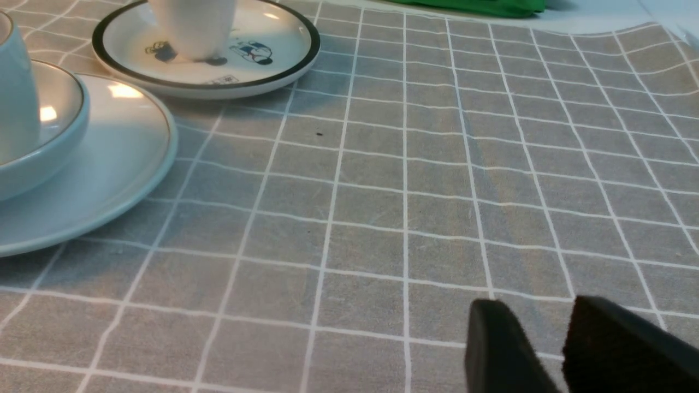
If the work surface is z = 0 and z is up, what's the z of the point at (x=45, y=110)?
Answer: 3.8 cm
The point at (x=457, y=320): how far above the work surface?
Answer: 0.0 cm
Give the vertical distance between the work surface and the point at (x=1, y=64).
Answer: 8.7 cm
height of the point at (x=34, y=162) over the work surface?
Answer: 4.8 cm
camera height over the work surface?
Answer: 22.5 cm
